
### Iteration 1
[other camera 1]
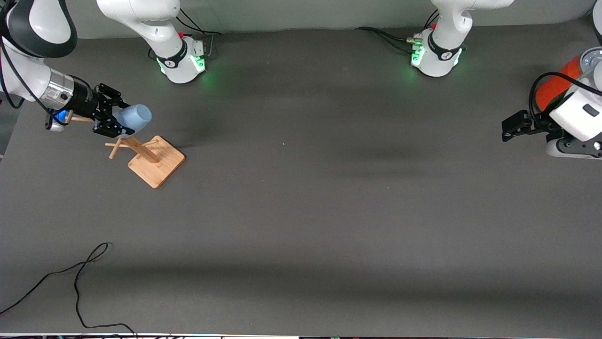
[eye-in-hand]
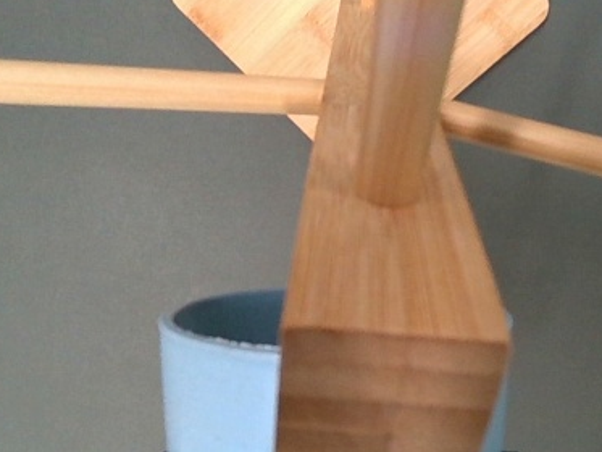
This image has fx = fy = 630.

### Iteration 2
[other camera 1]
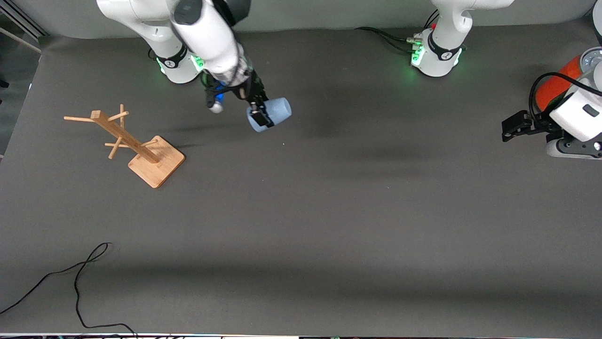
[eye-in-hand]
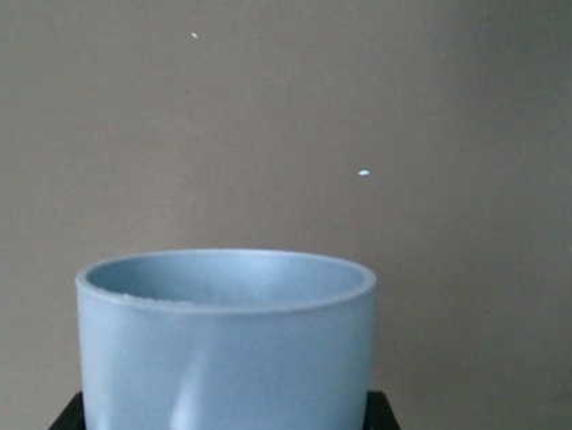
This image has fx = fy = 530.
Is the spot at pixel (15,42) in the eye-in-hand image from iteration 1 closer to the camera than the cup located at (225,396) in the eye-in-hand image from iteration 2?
no

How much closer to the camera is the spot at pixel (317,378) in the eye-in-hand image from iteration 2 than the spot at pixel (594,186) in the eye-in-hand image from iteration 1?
29.0 cm

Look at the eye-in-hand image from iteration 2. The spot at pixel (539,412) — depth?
46.8 cm

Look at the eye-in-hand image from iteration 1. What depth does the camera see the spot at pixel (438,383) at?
6.9 cm

